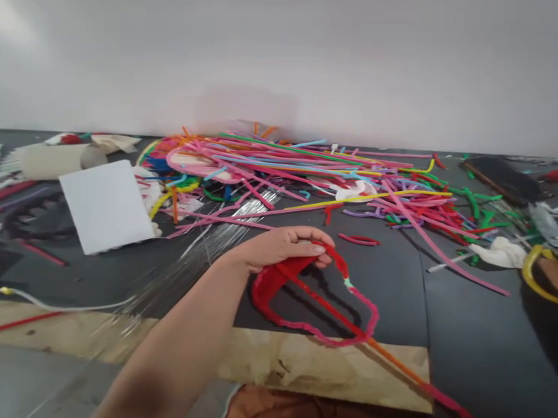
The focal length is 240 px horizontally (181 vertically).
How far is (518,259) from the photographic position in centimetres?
29.9

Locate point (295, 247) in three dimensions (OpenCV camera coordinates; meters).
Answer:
(0.022, 0.067, 0.303)

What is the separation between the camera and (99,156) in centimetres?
57.2

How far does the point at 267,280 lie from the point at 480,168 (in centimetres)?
50.2

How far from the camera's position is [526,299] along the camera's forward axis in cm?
28.7

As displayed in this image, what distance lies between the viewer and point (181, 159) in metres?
0.47

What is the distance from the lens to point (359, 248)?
365 millimetres

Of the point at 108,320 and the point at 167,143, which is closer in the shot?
the point at 108,320

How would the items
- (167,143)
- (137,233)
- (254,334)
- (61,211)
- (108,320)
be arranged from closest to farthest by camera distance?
(254,334)
(108,320)
(137,233)
(61,211)
(167,143)

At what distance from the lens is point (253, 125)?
533 mm

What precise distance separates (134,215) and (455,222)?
519 millimetres

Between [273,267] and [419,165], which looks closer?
[273,267]

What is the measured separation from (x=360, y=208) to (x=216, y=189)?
287mm

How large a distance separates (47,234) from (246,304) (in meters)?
0.38

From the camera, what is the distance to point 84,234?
1.326ft

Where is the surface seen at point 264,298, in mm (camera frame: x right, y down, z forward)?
(-18, 161, 321)

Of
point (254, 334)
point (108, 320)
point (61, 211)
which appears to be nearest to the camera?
point (254, 334)

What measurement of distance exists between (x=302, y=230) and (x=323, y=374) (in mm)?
223

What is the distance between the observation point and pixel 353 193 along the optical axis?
0.42 m

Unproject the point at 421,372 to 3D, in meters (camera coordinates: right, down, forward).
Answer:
(0.163, 0.247, 0.249)

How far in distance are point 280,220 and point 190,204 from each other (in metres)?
0.17

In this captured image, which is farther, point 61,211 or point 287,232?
point 61,211

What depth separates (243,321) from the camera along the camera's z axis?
1.040 ft
